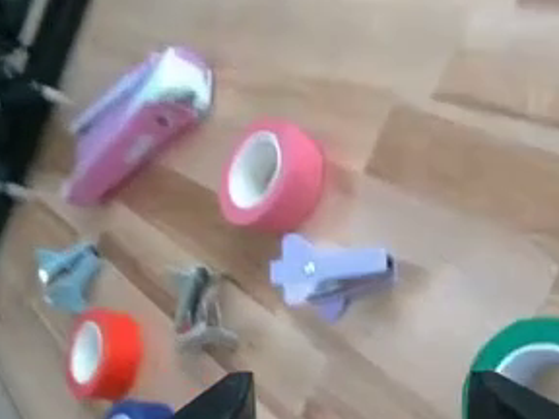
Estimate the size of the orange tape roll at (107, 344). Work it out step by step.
True size ≈ 6.0 cm
Opposite edges: (99, 397), (111, 310)
Size in pixels = √((111 − 99)² + (397 − 310)²) = 88 px
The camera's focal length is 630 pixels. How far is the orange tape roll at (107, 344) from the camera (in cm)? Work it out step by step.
Distance from the camera = focal length × true size ÷ size in pixels = 630 × 6.0 ÷ 88 = 43.0 cm
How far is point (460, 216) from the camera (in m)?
0.276
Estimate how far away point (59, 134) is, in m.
0.629
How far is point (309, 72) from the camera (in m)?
0.370
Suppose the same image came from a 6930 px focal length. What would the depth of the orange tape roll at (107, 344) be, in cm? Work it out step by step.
Distance from the camera = focal length × true size ÷ size in pixels = 6930 × 6.0 ÷ 88 = 472.5 cm
